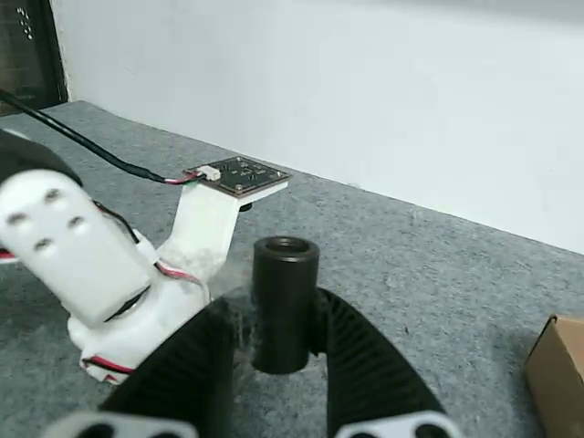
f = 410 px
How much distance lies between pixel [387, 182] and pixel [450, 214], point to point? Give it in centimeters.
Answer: About 7.9 centimeters.
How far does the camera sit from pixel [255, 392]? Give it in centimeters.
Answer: 24.1 centimeters, roughly.
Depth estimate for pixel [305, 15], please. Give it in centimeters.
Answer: I'd estimate 44.9 centimeters.
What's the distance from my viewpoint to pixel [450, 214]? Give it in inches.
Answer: It's roughly 18.1 inches from the lens.
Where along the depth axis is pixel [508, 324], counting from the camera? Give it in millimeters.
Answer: Roughly 313 millimeters.
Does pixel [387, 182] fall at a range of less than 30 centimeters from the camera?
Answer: no
